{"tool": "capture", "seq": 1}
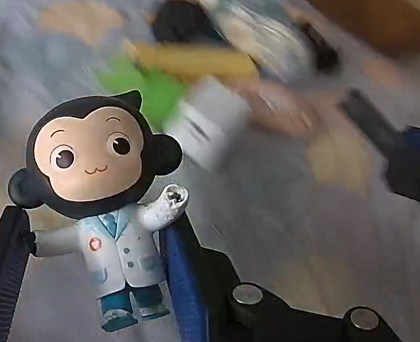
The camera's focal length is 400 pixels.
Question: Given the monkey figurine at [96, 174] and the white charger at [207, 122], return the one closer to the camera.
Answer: the monkey figurine

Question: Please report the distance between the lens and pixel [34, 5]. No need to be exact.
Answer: roughly 22 centimeters

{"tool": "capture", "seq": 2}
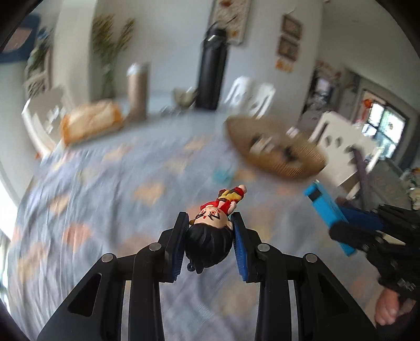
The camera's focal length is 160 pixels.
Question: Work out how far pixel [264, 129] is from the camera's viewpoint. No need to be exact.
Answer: roughly 45 centimeters

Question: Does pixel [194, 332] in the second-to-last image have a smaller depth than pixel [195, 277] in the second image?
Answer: yes

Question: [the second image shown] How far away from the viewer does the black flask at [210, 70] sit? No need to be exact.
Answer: roughly 54 centimeters

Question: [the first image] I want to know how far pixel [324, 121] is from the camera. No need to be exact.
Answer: roughly 26 centimeters

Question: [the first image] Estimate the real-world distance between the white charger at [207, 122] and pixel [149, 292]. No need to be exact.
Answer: roughly 9 centimeters

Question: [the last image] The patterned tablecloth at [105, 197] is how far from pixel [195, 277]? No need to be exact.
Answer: roughly 19 centimeters

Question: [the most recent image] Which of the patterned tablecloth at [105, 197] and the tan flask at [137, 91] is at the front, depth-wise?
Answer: the patterned tablecloth

